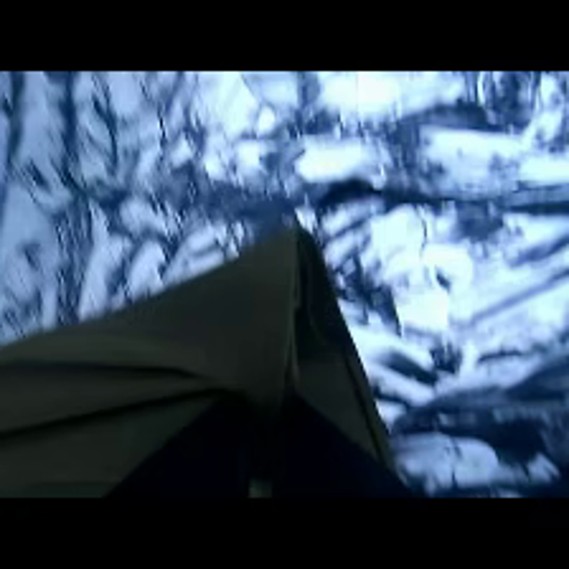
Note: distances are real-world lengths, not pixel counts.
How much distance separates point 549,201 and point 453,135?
0.041 meters

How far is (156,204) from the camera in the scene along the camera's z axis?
262 mm

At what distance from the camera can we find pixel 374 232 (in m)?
0.228

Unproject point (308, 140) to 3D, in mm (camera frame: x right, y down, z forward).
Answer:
(24, -70, 232)

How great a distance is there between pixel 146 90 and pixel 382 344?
0.148 meters

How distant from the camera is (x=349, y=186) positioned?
0.229 meters

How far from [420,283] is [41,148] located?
18.5 centimetres

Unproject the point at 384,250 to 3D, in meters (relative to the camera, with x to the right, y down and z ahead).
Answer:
(0.054, -0.026, 0.228)

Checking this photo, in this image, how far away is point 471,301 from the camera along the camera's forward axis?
22.0cm

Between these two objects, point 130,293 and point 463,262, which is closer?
point 463,262

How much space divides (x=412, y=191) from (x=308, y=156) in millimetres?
43

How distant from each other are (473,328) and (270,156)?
10.5 centimetres

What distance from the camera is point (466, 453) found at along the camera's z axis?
5.51 inches

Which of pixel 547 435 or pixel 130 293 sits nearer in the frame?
pixel 547 435

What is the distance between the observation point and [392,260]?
0.228 metres

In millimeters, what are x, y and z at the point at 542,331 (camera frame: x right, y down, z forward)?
(108, 6, 213)

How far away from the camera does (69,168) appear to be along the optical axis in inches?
10.81

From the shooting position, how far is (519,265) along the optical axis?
0.212 m

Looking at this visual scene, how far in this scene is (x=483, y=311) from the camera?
0.219 m

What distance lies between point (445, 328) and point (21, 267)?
8.11 inches
